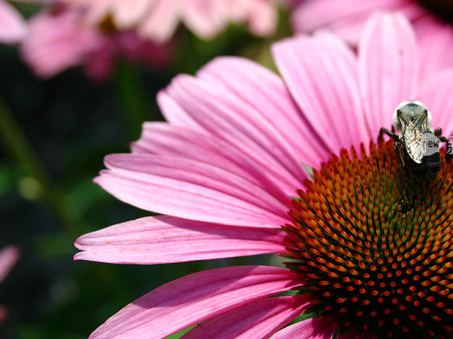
**Tell me the actual length of the bee on flower center near column 416, row 139.**
around 0.6 in

**How wide should I open the fingers to get around the bee on flower center near column 416, row 139?**
around 0.3 in

**Estimate depth: the orange spiky disc florets near column 399, row 243.**
around 5.8 in

